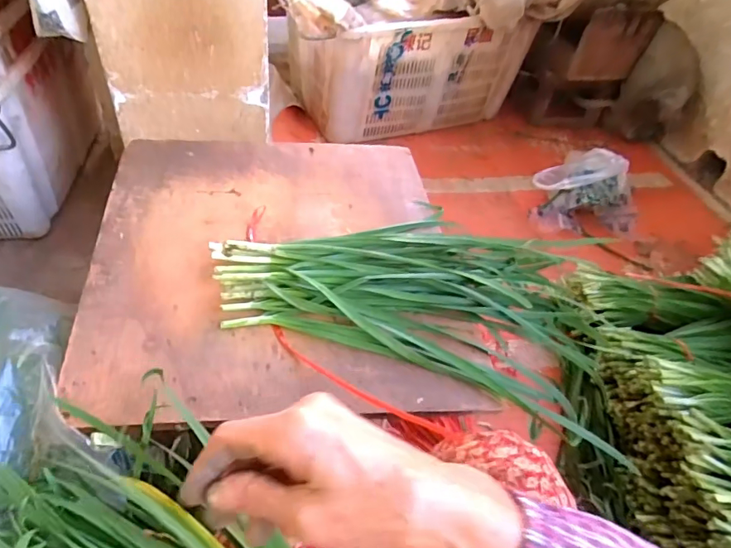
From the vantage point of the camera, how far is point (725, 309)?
2.951 ft

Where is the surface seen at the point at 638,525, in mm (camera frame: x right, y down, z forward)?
(381, 356, 739)

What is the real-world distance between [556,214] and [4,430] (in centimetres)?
117.4

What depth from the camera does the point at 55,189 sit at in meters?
1.060

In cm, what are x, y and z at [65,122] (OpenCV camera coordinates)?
(-72.1, -36.5, 107.3)

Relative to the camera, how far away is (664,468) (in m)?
0.729

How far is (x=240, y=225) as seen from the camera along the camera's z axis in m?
0.585

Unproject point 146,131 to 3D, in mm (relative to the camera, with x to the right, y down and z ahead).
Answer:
(-388, -252, 805)

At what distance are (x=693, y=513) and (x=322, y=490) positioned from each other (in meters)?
0.648

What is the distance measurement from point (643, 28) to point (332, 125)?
0.816 m

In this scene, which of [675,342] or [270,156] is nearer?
[270,156]

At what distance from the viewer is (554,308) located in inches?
23.61

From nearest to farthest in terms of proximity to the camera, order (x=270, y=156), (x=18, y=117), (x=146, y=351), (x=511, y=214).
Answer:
(x=146, y=351)
(x=270, y=156)
(x=18, y=117)
(x=511, y=214)

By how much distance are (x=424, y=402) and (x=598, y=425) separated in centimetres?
53.1

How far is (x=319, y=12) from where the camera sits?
110.5cm

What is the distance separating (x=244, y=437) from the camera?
24.0 cm

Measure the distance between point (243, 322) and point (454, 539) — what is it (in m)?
0.324

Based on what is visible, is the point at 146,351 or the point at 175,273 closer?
the point at 146,351

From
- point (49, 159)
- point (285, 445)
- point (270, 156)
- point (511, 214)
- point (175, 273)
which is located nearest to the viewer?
point (285, 445)

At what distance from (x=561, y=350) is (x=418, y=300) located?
0.178 metres

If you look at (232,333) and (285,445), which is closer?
(285,445)

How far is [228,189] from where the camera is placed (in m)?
0.625

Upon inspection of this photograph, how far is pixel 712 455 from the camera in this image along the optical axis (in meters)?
0.679
